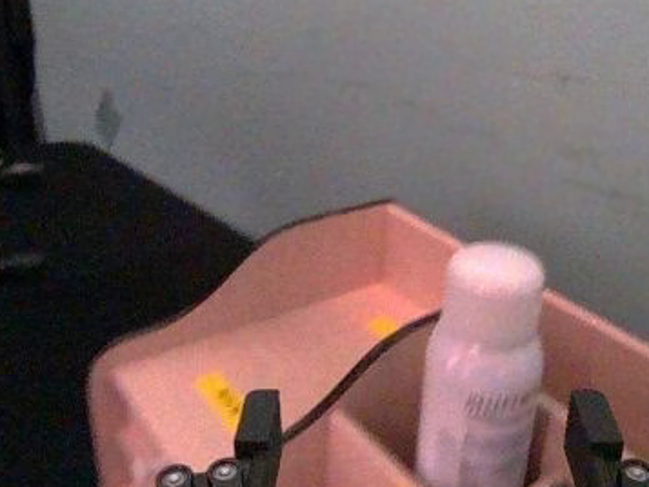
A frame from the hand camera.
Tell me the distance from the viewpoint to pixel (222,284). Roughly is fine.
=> 0.40 metres.
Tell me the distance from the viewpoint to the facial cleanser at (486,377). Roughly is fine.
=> 0.25 metres.
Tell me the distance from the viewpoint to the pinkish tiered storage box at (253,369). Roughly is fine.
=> 0.38 metres.
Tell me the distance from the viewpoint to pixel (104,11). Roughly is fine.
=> 0.82 metres.
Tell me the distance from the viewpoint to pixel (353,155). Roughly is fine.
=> 0.56 metres.
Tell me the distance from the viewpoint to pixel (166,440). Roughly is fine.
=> 0.33 metres.
